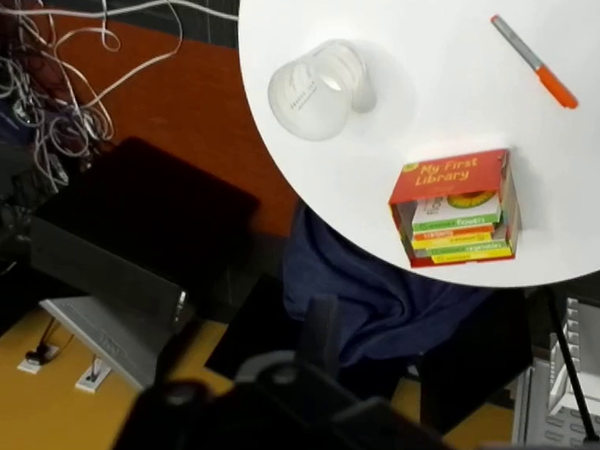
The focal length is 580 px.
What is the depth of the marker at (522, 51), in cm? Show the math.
True size ≈ 13.9 cm
Edges: (491, 17), (574, 108)
Apparent size = sqrt((574 - 491)^2 + (108 - 17)^2) = 123 px
Distance = focal length * true size / apparent size = 580 * 13.9 / 123 = 65.5 cm
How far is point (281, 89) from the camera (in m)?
0.634
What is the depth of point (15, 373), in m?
1.927
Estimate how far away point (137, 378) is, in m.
1.855
